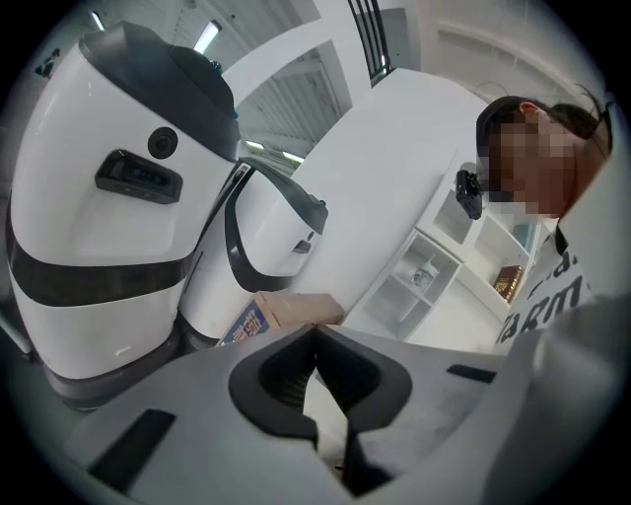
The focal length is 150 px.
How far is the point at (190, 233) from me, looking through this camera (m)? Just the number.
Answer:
0.333
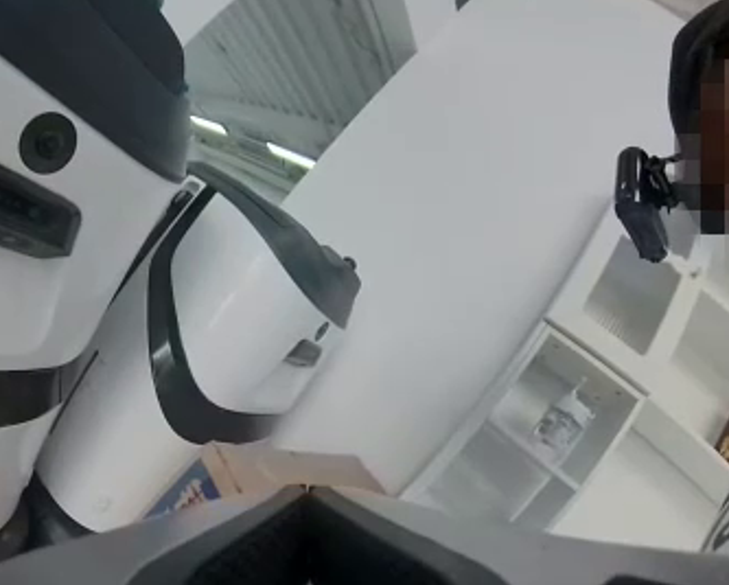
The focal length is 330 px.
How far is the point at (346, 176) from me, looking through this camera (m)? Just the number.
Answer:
1.430
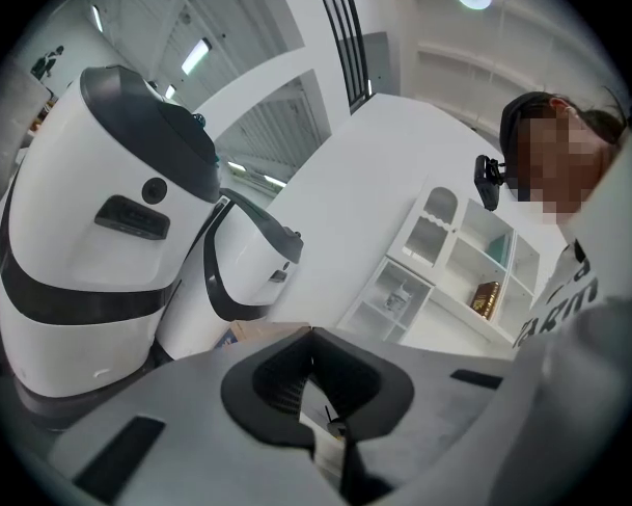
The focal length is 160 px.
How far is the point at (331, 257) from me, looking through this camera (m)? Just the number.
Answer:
1.122
